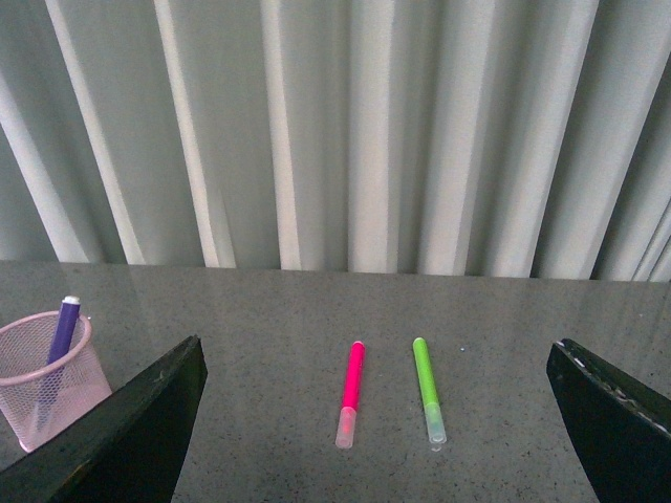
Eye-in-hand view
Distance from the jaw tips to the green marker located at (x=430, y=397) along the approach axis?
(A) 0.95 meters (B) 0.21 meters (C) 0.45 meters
(B)

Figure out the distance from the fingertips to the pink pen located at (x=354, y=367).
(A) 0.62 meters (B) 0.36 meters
(B)

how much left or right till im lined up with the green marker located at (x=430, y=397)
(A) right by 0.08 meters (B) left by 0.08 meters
(A)

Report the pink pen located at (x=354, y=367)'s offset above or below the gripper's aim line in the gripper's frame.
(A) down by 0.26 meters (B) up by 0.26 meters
(A)

